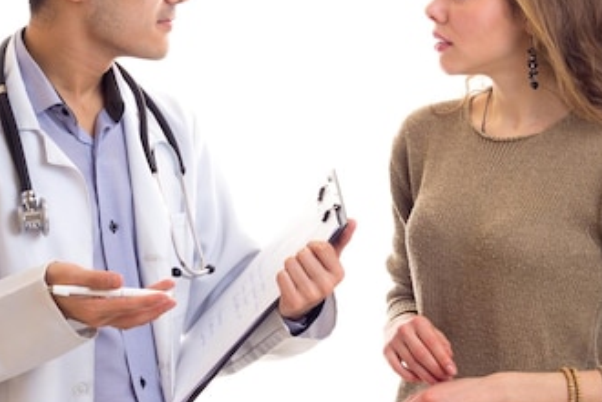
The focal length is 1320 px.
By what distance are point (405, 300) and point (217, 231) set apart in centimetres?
33

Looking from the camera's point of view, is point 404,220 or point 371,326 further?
point 371,326

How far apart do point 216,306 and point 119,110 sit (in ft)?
1.11

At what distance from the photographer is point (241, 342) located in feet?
6.29

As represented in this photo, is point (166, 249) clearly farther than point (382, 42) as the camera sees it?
No

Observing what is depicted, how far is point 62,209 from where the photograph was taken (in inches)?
75.0

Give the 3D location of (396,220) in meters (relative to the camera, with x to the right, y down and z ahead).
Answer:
(0.15, 0.03, 2.14)

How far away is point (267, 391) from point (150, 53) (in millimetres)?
1552

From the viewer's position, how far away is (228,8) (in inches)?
131

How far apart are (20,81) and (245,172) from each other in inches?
55.3

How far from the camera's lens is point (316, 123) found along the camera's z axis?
333cm

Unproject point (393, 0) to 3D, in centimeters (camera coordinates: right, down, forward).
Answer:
(23, -50, 332)

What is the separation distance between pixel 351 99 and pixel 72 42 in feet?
4.63

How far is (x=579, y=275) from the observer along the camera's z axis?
72.2 inches

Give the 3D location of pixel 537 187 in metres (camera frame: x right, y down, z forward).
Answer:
(0.33, -0.02, 1.88)

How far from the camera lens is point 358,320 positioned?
340cm

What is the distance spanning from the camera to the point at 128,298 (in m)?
1.68

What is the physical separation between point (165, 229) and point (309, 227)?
24cm

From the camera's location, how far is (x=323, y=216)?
6.04 ft

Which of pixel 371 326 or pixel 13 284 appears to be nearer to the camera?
pixel 13 284

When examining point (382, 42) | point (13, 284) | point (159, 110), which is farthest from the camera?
point (382, 42)

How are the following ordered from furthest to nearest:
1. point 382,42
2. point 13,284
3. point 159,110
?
point 382,42
point 159,110
point 13,284

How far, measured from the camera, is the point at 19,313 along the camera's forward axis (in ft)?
5.71
